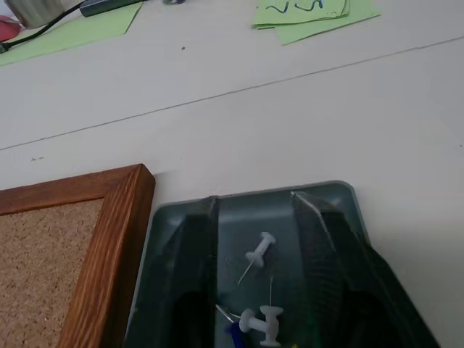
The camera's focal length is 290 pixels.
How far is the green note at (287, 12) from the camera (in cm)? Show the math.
True span ≈ 7.7 cm
Opposite edges: (257, 12), (341, 12)
Apparent span = 341 - 257 = 84 px
Depth = focal length · true span / apparent span = 290 · 7.7 / 84 = 26.6 cm
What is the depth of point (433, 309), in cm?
9.9
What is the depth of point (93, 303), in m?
0.12
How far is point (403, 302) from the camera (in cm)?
5.9
